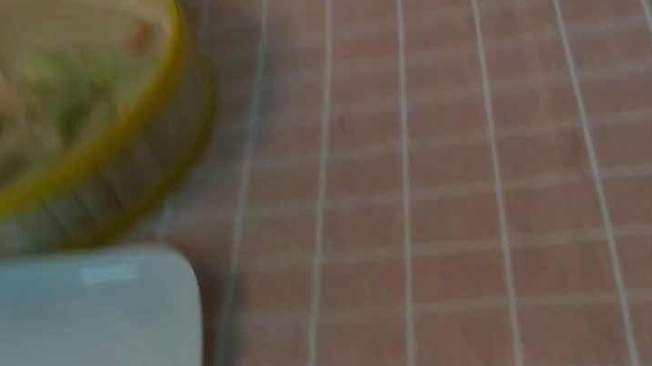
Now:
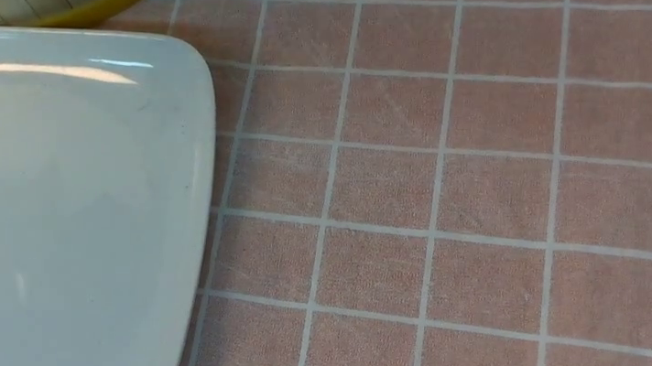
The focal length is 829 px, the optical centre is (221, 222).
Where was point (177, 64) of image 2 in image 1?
[167, 268]
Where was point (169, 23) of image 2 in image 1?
[158, 239]
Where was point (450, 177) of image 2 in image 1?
[420, 332]
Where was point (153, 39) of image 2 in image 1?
[143, 247]
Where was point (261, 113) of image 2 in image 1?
[244, 301]
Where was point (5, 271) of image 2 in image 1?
out of view
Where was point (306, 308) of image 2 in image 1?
out of view
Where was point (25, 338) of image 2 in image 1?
out of view
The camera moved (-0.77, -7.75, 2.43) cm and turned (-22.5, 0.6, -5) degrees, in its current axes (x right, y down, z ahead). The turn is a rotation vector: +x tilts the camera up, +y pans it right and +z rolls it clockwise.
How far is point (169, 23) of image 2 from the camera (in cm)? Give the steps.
Match in image 1: (158, 239)
Lens distortion: small
With the camera's turn undone = (158, 239) rotated by (22.5, -0.6, 5) degrees = (158, -108)
Shift in y = -108 - 23 = -131 px
Pixels from centre = -108 - 222 = -330 px
Depth = (focal length * move down - pixels from centre * move ahead) / shift = (829 * (-7.75) - (-330) * 2.43) / (-131) = (-6424.75 - (-801.9)) / (-131) = -5622.85 / (-131) = 42.9 cm
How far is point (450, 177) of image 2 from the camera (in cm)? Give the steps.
Match in image 1: (420, 332)
Lens distortion: small
With the camera's turn undone = (420, 332) rotated by (22.5, -0.6, 5) degrees = (419, 19)
Shift in y = 19 - 177 = -158 px
Pixels from centre = 19 - 222 = -203 px
Depth = (focal length * move down - pixels from centre * move ahead) / shift = (829 * (-7.75) - (-203) * 2.43) / (-158) = (-6424.75 - (-493.29)) / (-158) = -5931.46 / (-158) = 37.5 cm
